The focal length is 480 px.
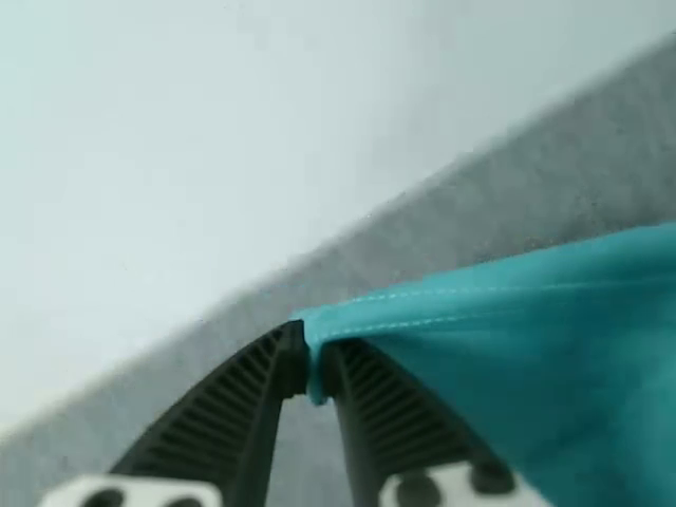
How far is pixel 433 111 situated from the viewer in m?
0.309

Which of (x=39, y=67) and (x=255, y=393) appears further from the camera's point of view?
(x=39, y=67)

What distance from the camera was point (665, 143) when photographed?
28.3 cm

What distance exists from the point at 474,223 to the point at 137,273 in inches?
9.33

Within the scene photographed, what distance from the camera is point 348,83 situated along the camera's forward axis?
0.286 m

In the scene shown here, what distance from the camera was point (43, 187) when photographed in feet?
0.935

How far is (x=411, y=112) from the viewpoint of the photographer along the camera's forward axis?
30.6 centimetres

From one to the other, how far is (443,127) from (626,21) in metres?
0.128

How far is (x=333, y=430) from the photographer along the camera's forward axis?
29.1cm

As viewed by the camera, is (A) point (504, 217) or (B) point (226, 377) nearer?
(B) point (226, 377)

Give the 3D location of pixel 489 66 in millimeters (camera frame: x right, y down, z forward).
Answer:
(95, -117, 296)

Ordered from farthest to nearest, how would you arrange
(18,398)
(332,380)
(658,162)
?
1. (18,398)
2. (658,162)
3. (332,380)

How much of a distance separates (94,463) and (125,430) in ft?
0.113

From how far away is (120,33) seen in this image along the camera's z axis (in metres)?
0.245

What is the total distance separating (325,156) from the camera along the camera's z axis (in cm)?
31.3

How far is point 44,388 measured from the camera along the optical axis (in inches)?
15.67

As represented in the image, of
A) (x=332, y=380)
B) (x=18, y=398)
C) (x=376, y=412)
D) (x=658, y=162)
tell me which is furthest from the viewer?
(x=18, y=398)

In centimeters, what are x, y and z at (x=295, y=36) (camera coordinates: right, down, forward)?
(-2.3, -12.0, 26.3)

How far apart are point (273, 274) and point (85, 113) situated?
0.541 ft

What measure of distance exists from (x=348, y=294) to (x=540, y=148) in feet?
0.541

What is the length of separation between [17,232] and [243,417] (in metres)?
0.278

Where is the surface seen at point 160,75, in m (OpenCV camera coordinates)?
(-0.097, -0.098, 0.262)

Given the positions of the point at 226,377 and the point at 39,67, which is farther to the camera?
the point at 39,67
